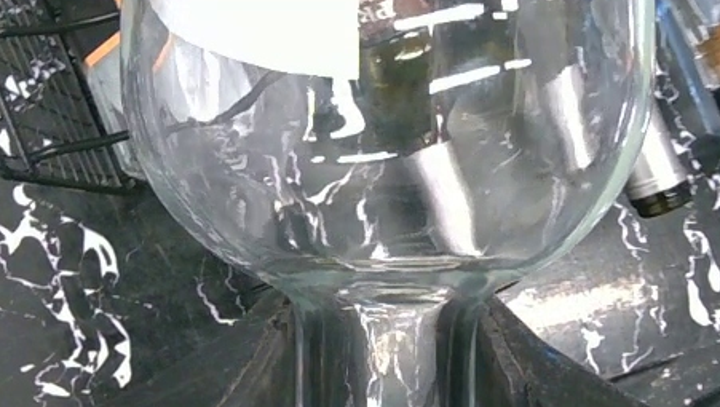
Q: what's the real distance the spot at pixel (658, 232) to the spot at pixel (395, 142)
A: approx. 12.1 inches
Q: Say the depth of the spot at pixel (176, 37).
A: approx. 4.3 inches
Q: How much is the distance from the spot at pixel (347, 11) to the spot at pixel (98, 8)?
A: approx. 8.0 inches
Q: What distance separates the spot at pixel (98, 8) from the camera?
A: approx. 10.8 inches
Q: The spot at pixel (658, 232) and the spot at pixel (395, 142): which is further from the camera?
A: the spot at pixel (658, 232)
Q: Work out how far the spot at pixel (347, 11) is from the camera's viewpoint.
A: approx. 4.0 inches
